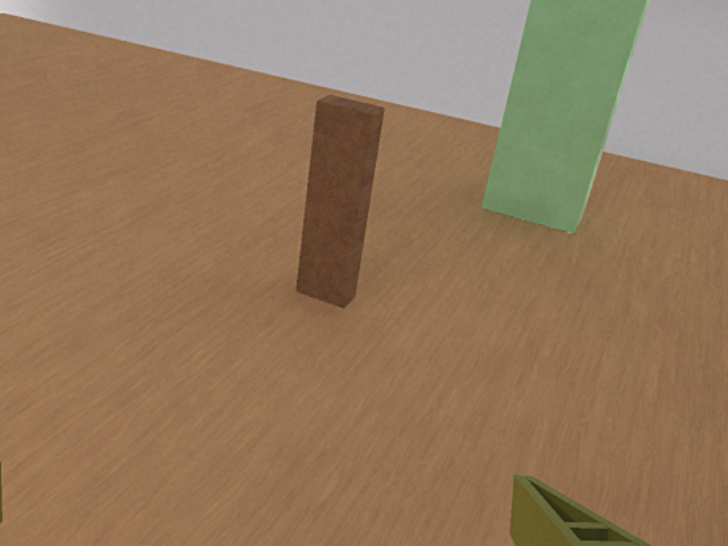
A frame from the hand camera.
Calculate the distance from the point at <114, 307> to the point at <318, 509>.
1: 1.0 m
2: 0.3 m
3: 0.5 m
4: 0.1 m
1
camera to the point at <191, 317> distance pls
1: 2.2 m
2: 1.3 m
1
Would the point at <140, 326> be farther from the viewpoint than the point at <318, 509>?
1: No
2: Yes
2
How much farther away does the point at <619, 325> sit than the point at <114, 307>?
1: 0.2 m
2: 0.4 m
2
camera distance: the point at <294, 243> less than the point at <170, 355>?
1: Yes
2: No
2
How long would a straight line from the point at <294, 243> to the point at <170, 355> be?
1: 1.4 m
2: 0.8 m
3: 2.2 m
2
